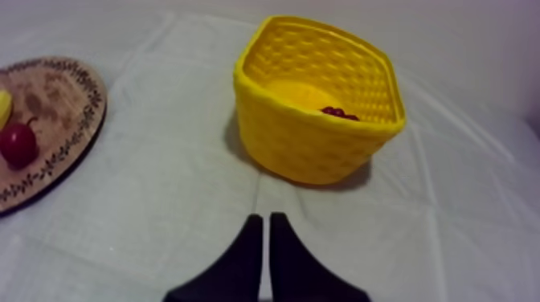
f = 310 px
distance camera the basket 27.5 centimetres, roughly.
